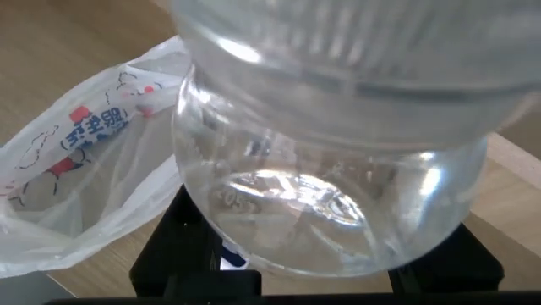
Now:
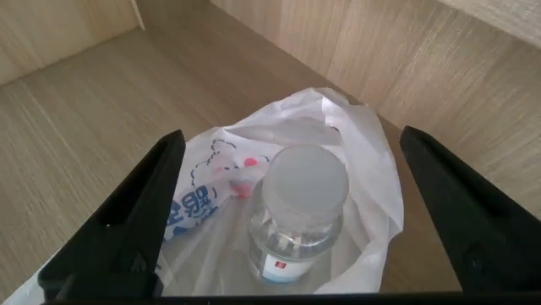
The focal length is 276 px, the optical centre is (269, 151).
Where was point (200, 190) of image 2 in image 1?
[114, 109]
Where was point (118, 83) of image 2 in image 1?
[26, 35]
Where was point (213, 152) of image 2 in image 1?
[120, 83]
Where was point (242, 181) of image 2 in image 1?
[144, 104]
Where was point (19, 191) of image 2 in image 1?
out of view
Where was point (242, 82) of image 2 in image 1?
[139, 38]
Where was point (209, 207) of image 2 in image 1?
[122, 122]
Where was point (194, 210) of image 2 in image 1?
[111, 123]
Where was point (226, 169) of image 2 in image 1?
[132, 94]
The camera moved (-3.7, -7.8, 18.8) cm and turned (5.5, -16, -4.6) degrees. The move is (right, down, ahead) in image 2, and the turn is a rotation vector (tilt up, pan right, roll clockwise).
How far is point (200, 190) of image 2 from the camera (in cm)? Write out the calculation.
Match in image 1: (114, 109)
Lens distortion: small
Corrected for the turn = (114, 109) rotated by (-5.5, 16, 4.6) degrees = (207, 131)
Shift in y = 131 - 190 = -59 px
Pixels from centre = 131 - 151 = -20 px
Depth = (focal length · move down - pixels from centre · move ahead) / shift = (276 · (-7.8) - (-20) · 18.8) / (-59) = (-2152.8 - (-376)) / (-59) = -1776.8 / (-59) = 30.1 cm
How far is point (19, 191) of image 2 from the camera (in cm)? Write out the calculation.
Match in image 1: out of view, so can't triangulate
Depth ≈ 31.1 cm
